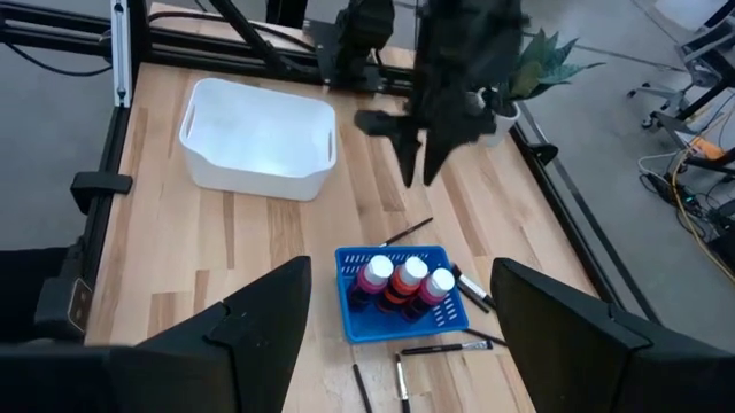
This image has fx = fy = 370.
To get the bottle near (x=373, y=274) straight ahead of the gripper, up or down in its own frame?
Down.
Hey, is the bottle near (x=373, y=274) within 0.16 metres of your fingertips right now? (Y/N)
N.
